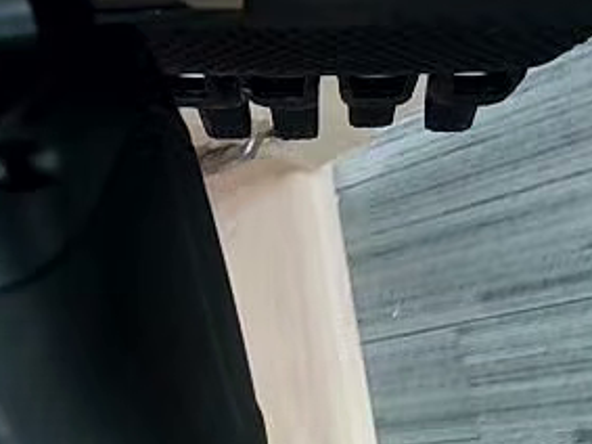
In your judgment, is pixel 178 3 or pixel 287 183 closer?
pixel 178 3

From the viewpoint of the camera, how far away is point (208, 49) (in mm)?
72

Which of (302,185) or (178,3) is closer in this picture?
(178,3)

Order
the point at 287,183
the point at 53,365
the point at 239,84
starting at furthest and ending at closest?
the point at 287,183 → the point at 239,84 → the point at 53,365

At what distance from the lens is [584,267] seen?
581 millimetres

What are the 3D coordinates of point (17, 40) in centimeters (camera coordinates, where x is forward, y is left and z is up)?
(5.3, 2.2, 1.4)

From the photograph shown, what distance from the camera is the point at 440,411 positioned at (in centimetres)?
64.7

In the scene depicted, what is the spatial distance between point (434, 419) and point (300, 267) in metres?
0.218

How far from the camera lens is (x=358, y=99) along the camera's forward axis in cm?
13.0

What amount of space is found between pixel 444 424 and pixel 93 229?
0.645 meters

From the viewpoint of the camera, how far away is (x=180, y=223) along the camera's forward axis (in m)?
0.067

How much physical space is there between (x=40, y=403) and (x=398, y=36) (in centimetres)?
4.9

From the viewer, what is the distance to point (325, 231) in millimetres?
724

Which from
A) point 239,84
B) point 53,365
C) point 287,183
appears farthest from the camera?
point 287,183

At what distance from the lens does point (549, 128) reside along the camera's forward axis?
62.0 centimetres

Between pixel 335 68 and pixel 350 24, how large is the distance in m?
0.021

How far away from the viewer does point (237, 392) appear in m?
0.078

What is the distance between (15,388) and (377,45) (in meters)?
0.049

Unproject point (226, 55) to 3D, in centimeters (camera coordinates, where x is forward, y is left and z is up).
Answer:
(7.5, 0.8, 1.9)

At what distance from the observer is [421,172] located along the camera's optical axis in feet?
2.293

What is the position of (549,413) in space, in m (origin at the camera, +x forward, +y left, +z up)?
(0.583, -0.242, -0.183)

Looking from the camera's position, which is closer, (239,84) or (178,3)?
(178,3)
